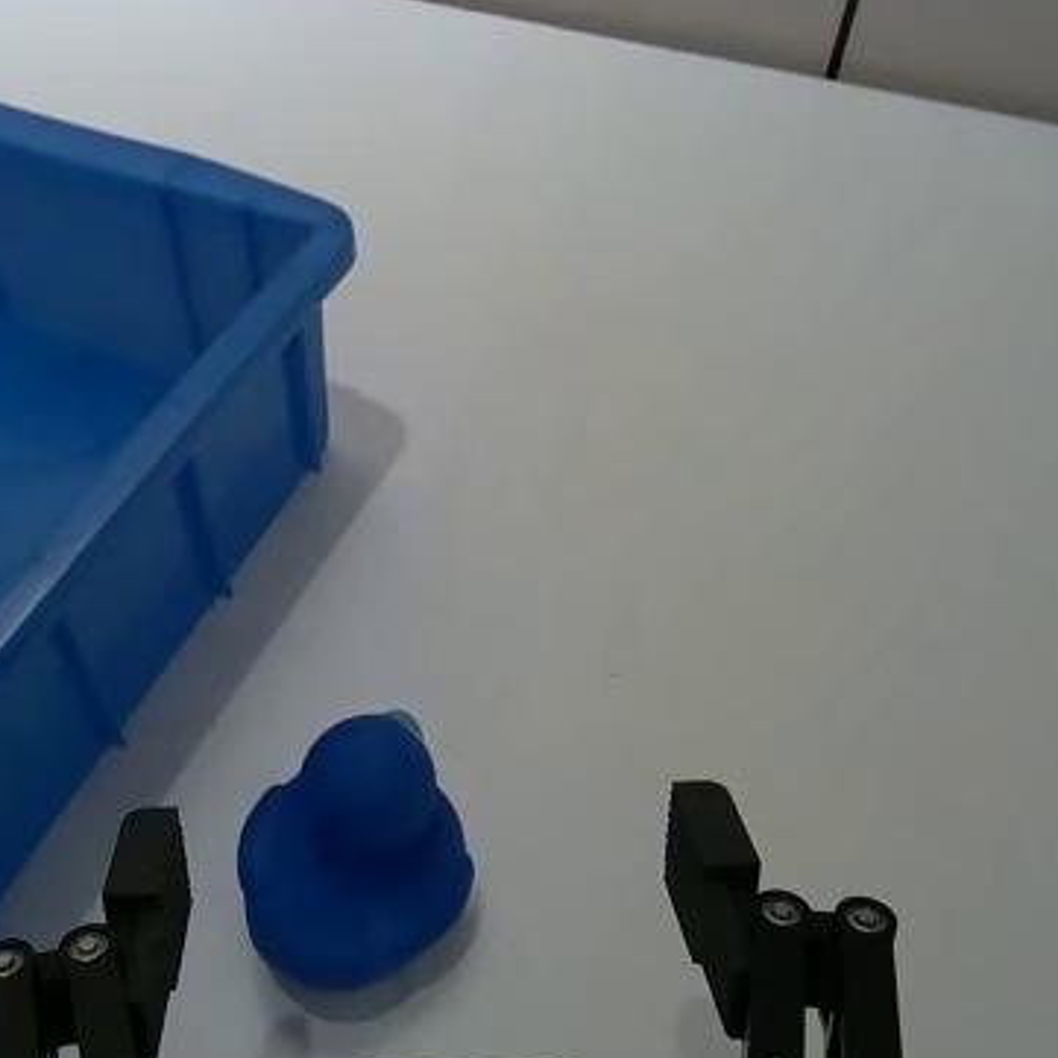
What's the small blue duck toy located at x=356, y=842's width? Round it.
around 5 centimeters

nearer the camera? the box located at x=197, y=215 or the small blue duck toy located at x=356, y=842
the small blue duck toy

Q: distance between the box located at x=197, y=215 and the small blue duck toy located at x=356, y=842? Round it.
around 17 centimeters

